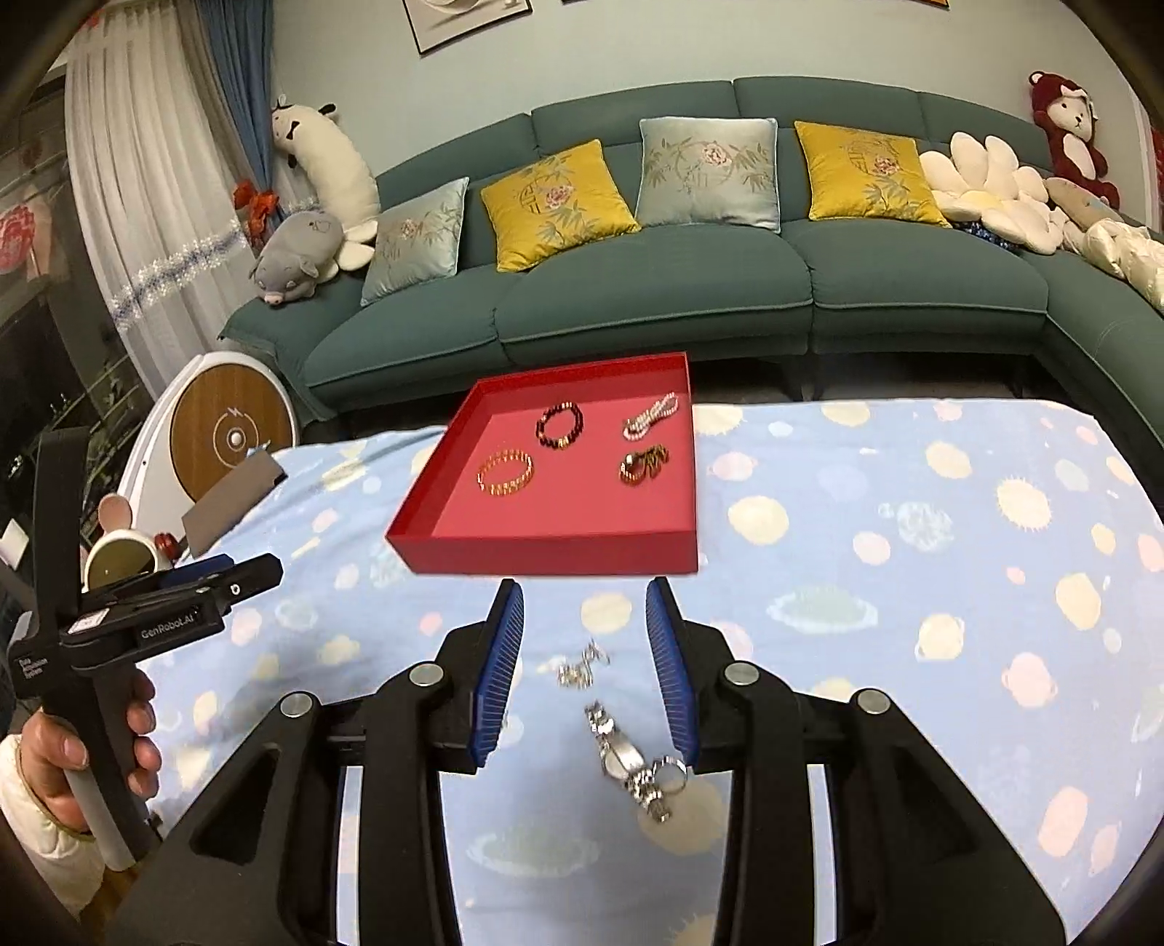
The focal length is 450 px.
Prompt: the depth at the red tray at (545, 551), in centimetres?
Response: 30.5 centimetres.

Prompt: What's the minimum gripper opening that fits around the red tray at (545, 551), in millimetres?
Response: 248 millimetres.

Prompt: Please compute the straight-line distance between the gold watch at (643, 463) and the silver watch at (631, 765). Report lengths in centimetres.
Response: 24.8 centimetres.

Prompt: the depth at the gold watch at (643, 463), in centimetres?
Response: 38.7 centimetres.

